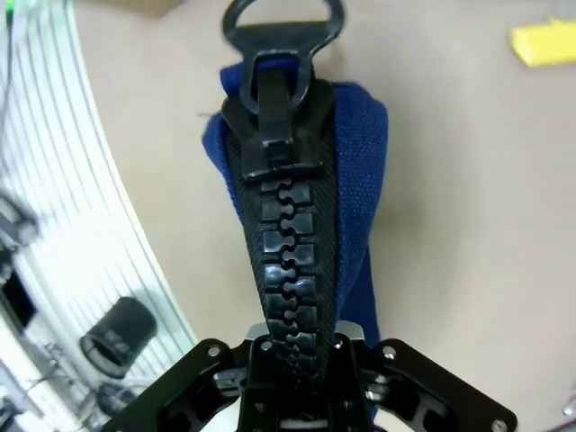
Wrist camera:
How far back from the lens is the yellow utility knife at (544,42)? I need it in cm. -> Depth: 11.9 cm.
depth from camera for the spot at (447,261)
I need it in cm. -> The depth is 18.8 cm.
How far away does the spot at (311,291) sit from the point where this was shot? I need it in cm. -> I'd say 8.9 cm.
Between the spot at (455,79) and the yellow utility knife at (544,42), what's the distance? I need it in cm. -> That's roughly 6.3 cm.
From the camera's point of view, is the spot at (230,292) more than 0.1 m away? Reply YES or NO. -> YES
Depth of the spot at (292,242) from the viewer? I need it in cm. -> That's 8.8 cm.
